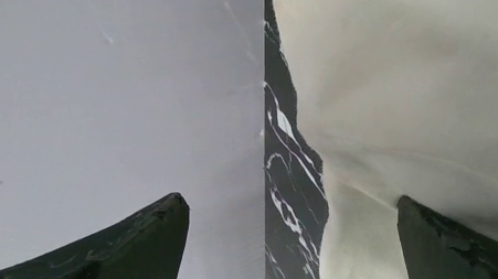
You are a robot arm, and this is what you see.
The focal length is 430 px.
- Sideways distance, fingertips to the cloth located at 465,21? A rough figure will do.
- Just about 4 centimeters to the right.
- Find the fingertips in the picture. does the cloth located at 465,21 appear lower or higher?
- The cloth located at 465,21 is higher in the picture.
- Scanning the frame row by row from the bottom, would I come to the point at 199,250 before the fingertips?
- Yes.
